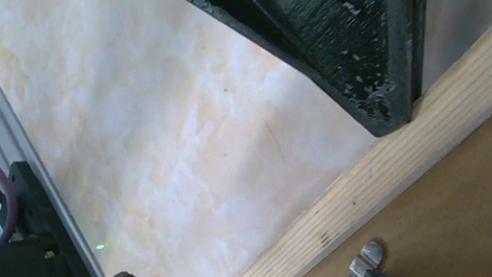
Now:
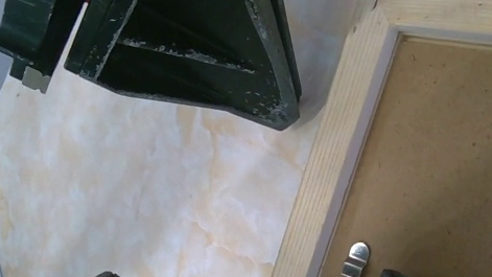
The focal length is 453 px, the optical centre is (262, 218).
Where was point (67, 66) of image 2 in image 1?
moved
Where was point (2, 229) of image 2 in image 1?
[18, 89]
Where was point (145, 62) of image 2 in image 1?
moved
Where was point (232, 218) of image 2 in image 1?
out of view
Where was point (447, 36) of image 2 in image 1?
out of view
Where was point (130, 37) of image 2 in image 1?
moved
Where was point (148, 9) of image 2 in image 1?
out of view
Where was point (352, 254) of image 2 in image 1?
moved
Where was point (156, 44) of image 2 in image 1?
out of view
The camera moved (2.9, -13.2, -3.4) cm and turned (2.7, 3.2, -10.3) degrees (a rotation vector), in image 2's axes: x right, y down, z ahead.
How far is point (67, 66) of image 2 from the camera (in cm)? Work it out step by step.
Same point in image 1: it moved, so can't triangulate
Depth by eye: about 14.1 cm
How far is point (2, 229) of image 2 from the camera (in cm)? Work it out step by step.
Same point in image 1: (18, 89)
Lens distortion: small
Corrected for the turn = (18, 89) rotated by (-2.7, -3.2, 10.3) degrees = (14, 64)
Shift in y = 64 - 229 = -165 px
Pixels from centre = 64 - 218 = -154 px
Depth = (focal length * move down - pixels from centre * move ahead) / shift = (453 * (-13.2) - (-154) * (-3.4)) / (-165) = (-5979.6 - 523.6) / (-165) = -6503.2 / (-165) = 39.4 cm
